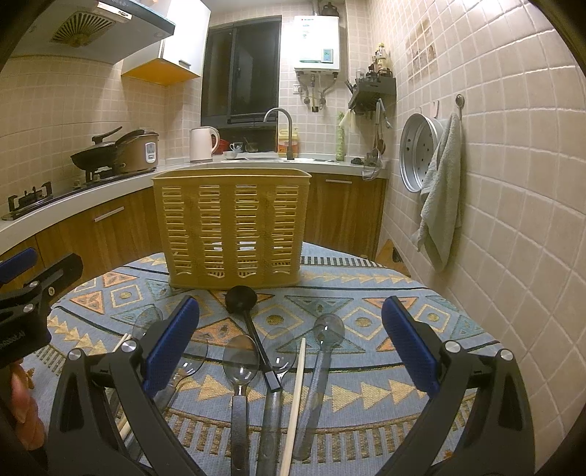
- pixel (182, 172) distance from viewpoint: 27.8 centimetres.
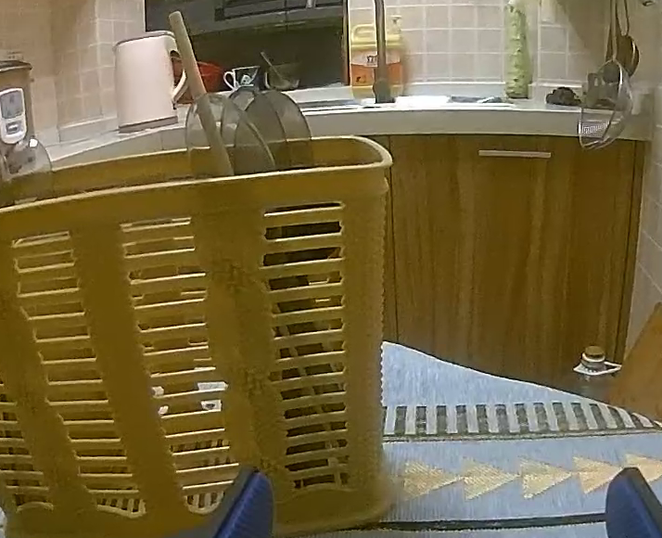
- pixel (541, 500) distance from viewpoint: 22.7 centimetres.
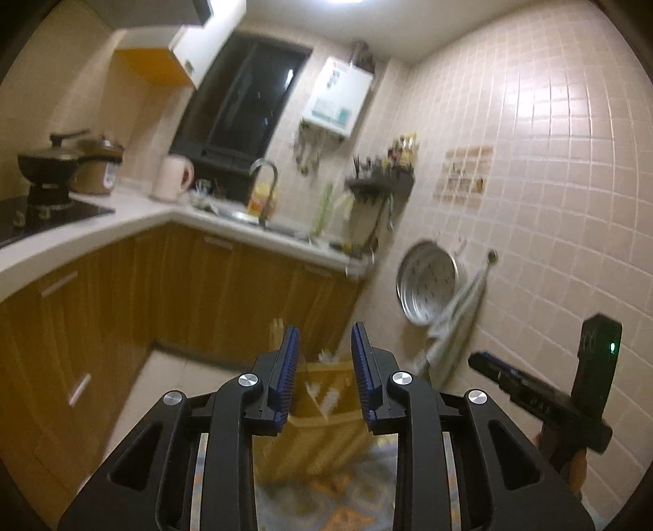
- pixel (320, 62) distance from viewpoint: 137.8 centimetres.
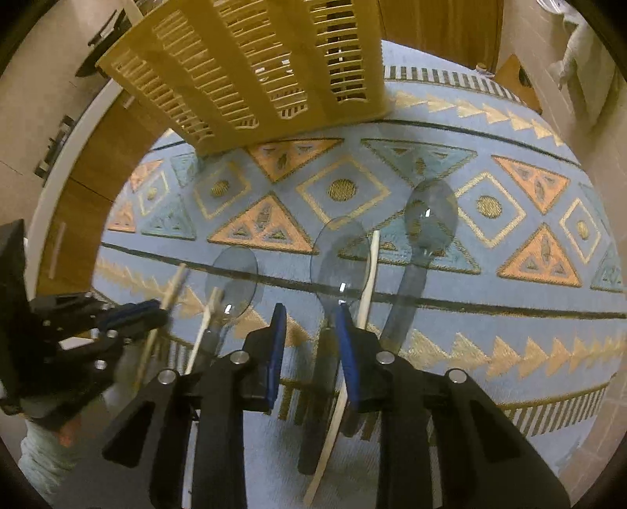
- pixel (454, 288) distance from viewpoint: 12.5 centimetres.
